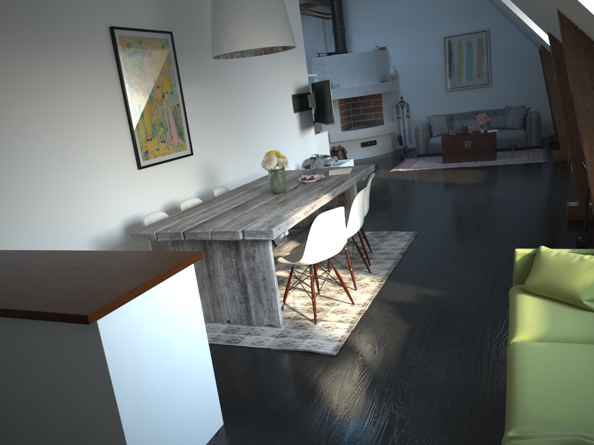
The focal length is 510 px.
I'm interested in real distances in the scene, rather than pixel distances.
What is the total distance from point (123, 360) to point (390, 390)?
4.67 ft

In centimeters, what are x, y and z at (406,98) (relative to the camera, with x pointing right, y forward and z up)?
(256, 1205, 291)

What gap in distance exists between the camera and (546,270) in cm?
255

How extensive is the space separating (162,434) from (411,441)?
1.10 metres

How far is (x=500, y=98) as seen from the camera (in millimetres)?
11252

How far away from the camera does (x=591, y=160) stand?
10.3ft

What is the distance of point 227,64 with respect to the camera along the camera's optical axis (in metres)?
5.84

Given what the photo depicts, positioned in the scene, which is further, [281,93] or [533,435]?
[281,93]

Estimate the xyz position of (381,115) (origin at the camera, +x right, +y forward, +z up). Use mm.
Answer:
(1955, 11832, 2462)

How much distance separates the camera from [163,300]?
7.29ft

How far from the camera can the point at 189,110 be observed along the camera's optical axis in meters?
5.17

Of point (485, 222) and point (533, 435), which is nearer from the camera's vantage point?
point (533, 435)

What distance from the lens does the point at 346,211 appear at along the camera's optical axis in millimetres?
4953

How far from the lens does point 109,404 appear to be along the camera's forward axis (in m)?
1.98

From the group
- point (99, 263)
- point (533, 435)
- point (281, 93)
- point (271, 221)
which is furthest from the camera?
point (281, 93)

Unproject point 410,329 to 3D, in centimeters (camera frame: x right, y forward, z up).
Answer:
(74, 336, -70)

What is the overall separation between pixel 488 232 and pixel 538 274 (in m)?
2.66

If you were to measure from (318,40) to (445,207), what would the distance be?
7397 mm

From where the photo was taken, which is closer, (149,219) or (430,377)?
(430,377)

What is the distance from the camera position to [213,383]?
2553 millimetres

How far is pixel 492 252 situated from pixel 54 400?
3.71 meters

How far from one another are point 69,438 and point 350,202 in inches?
143

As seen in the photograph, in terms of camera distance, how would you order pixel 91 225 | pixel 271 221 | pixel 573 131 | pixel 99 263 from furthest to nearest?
pixel 573 131
pixel 91 225
pixel 271 221
pixel 99 263
